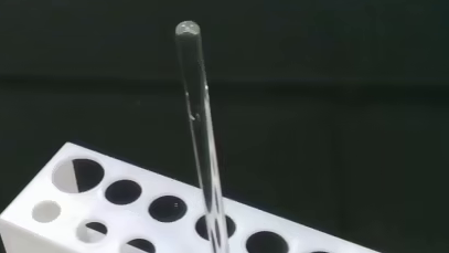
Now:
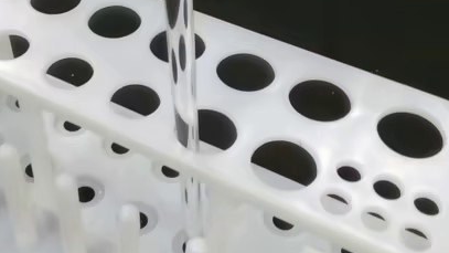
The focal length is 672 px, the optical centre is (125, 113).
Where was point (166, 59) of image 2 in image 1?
[207, 237]
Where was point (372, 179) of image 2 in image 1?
out of view
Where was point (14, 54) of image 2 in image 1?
[97, 237]
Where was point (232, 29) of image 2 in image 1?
[254, 211]
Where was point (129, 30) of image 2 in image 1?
[179, 215]
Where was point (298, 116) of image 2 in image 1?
out of view
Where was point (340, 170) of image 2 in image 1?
out of view
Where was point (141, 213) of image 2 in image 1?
out of view
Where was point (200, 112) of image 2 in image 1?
out of view
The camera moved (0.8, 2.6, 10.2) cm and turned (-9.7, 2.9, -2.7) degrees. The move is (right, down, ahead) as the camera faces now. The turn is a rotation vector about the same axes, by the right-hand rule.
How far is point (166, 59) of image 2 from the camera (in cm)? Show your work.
Match in image 1: (207, 237)
Lens distortion: small
With the camera's turn undone = (207, 237) rotated by (9.7, -2.9, 2.7) degrees = (168, 124)
Shift in y = 124 - 59 = 65 px
Pixels from centre = 124 - 113 = 11 px
Depth = (focal length * move down - pixels from centre * move ahead) / shift = (672 * 2.6 - 11 * 10.2) / 65 = (1747.2 - 112.2) / 65 = 1635 / 65 = 25.2 cm
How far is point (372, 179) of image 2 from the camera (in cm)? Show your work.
Match in image 1: out of view, so can't triangulate
Depth by eye ~ 21.6 cm
